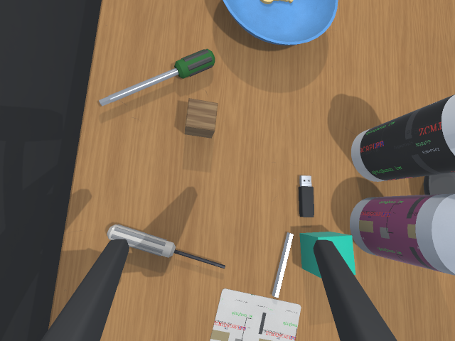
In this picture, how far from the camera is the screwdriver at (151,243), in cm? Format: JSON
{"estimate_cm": 22.3}
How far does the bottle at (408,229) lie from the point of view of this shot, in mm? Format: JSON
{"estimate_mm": 207}
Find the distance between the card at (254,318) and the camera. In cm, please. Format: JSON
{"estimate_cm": 24.4}
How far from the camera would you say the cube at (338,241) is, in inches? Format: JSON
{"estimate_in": 9.2}
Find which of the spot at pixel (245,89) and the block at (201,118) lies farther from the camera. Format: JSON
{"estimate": "spot at pixel (245,89)"}
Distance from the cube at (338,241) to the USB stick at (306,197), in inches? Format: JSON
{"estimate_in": 2.1}
